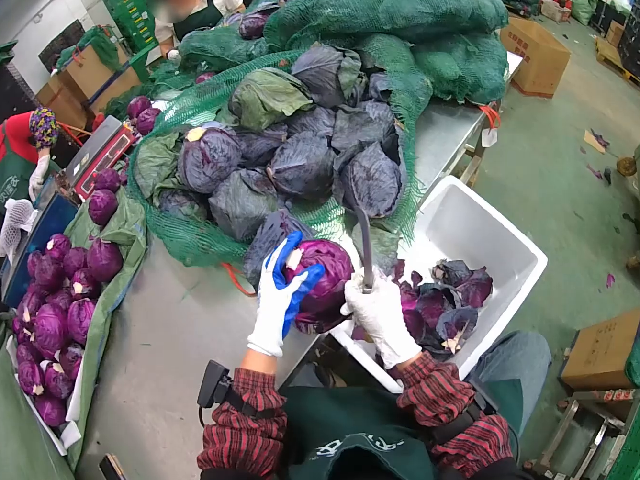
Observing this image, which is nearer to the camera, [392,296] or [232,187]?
[392,296]

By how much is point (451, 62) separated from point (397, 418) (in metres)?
0.836

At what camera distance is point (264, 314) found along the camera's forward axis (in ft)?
1.305

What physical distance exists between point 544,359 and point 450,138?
548 millimetres

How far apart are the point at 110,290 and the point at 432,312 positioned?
934mm

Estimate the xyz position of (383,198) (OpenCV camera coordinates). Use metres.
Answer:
(0.107, -0.071, 0.493)

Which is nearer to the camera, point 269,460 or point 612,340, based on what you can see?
point 269,460

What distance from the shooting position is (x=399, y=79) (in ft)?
1.800

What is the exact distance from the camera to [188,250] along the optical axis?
1.699ft

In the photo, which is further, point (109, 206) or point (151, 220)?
point (109, 206)

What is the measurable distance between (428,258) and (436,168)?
509 millimetres

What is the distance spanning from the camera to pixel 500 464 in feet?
0.759

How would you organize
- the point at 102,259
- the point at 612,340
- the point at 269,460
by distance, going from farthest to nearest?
the point at 612,340 > the point at 102,259 > the point at 269,460

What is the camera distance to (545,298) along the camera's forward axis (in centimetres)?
113.9

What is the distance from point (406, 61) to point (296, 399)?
0.774m

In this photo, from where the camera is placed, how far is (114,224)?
748 mm

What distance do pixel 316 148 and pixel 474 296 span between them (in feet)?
2.496

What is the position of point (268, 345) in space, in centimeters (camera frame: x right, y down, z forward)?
(-7.5, 14.4, 38.4)

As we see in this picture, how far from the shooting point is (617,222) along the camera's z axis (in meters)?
1.199

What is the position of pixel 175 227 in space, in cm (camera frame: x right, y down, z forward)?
(-28.7, -2.9, 53.2)

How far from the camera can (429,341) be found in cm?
82.5

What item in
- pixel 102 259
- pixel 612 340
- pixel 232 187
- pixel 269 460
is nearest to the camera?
pixel 269 460

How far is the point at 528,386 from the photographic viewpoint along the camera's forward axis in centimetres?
39.9
